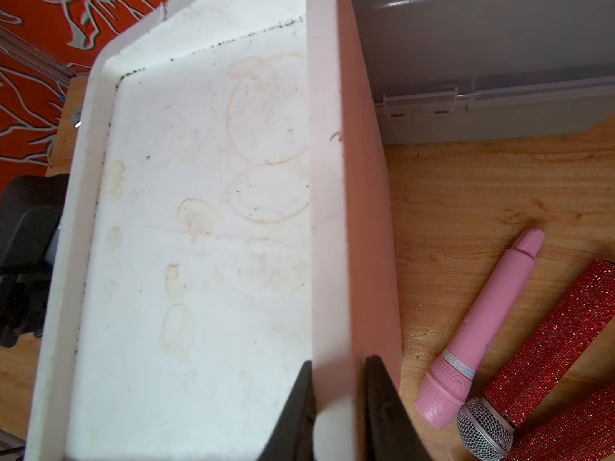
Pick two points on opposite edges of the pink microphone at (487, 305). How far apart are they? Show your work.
Physical size ≈ 22.9 cm
Edge pixels: (428, 421), (526, 230)
Size in pixels = √((526 − 428)² + (421 − 230)²) = 215 px
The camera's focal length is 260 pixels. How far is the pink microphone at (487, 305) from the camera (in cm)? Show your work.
Distance = focal length × physical size ÷ size in pixels = 260 × 22.9 ÷ 215 = 27.7 cm
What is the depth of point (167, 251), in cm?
14.3
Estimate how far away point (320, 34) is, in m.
0.103
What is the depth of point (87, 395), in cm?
14.2
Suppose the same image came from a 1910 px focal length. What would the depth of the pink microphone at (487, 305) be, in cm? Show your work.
Distance = focal length × physical size ÷ size in pixels = 1910 × 22.9 ÷ 215 = 203.4 cm
